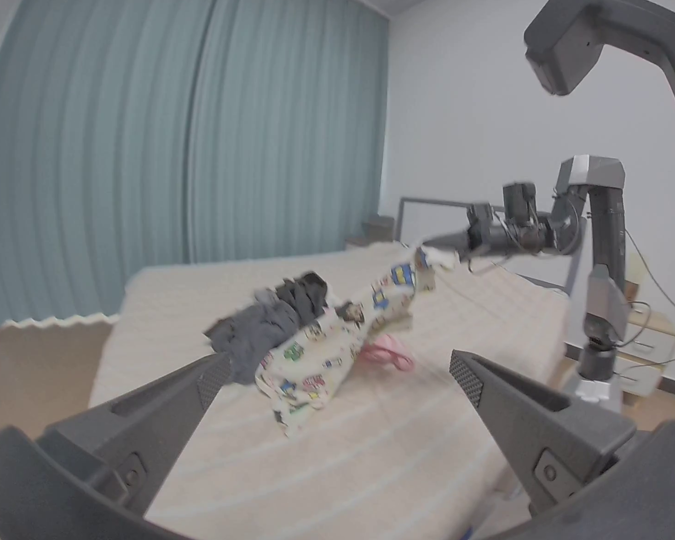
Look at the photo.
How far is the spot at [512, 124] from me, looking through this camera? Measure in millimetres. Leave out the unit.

1182

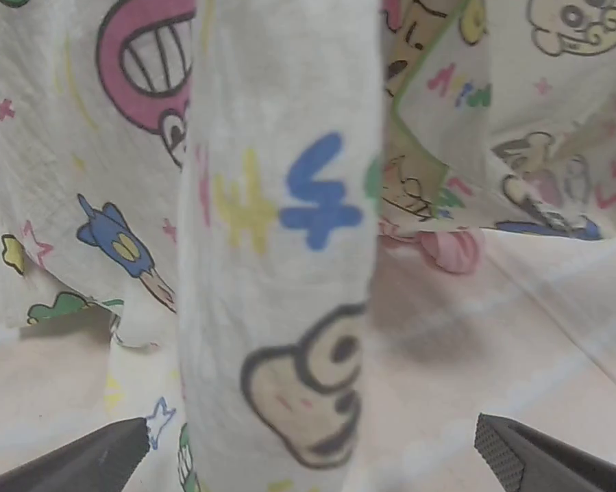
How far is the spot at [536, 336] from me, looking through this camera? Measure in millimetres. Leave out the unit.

240

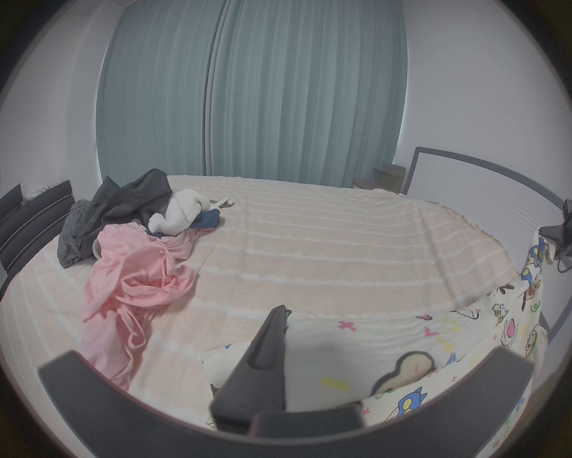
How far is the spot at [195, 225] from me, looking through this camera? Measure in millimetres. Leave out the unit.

355

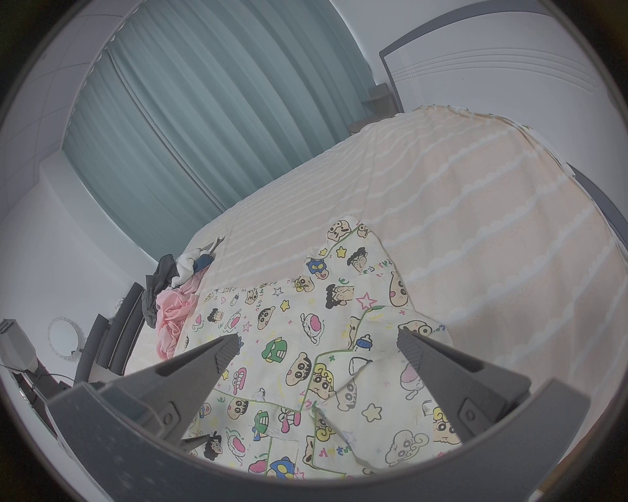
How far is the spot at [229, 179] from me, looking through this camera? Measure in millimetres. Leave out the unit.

1386

